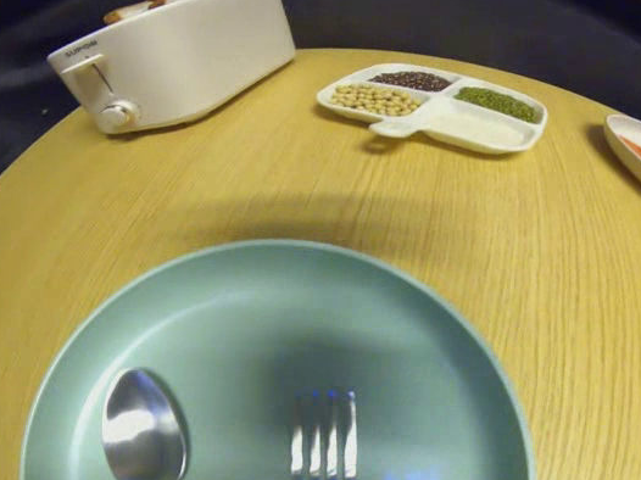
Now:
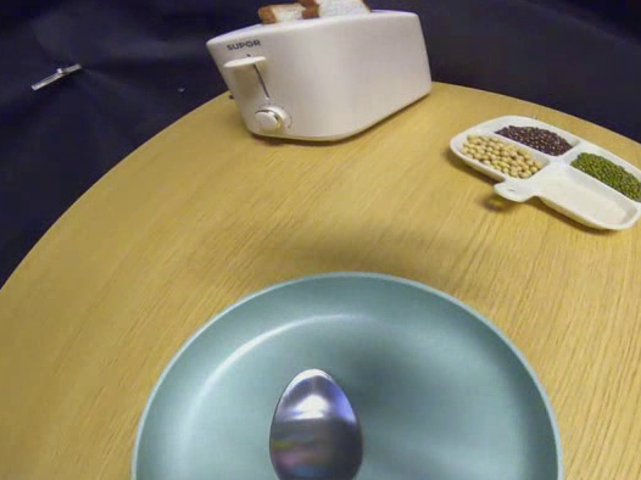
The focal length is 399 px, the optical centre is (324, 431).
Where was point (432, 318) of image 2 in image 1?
[325, 276]
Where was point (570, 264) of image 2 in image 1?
[474, 194]
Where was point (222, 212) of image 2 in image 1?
[82, 216]
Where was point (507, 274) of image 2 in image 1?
[405, 215]
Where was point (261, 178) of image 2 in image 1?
[119, 172]
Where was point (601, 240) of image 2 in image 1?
[503, 165]
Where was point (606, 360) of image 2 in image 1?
[541, 289]
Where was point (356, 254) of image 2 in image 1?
[227, 225]
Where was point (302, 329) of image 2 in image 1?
[179, 321]
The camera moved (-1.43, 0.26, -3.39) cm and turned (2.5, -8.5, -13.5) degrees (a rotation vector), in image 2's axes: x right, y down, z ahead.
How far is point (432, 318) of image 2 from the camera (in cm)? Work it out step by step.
Same point in image 1: (325, 276)
Lens distortion: too large to triangulate
Depth ≈ 19.0 cm
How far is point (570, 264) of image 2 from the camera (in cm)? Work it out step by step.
Same point in image 1: (474, 194)
Lens distortion: too large to triangulate
Depth ≈ 20.4 cm
